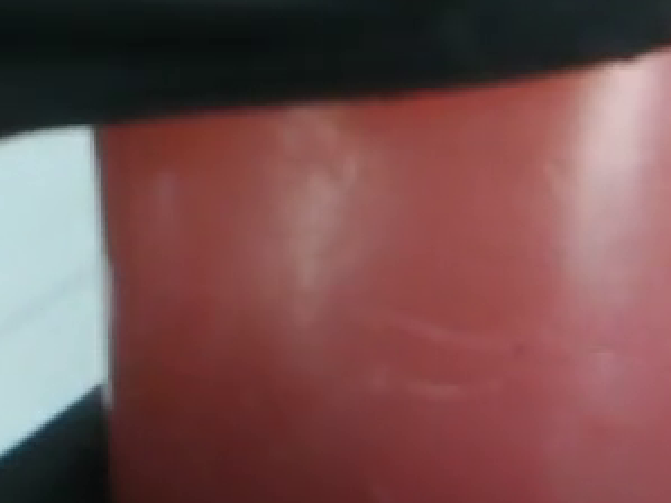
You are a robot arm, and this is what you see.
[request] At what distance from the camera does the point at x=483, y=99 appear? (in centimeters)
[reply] Approx. 6.9 centimeters
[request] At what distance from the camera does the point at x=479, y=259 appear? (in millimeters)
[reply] Approx. 72 millimeters
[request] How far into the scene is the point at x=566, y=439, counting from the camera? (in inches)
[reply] Approx. 2.9 inches
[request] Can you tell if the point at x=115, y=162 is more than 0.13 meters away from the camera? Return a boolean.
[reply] False
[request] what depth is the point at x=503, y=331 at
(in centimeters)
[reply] Approx. 7.3 centimeters
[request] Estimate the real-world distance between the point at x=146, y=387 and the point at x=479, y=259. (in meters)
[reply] Approx. 0.029 meters
